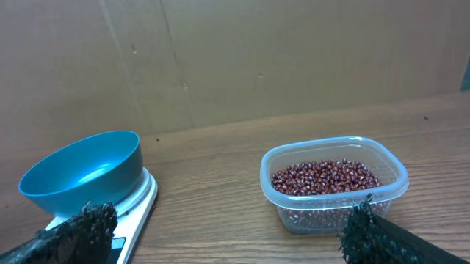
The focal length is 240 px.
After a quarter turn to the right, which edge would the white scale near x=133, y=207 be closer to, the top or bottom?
top
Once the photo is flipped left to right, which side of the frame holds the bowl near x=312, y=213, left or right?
left
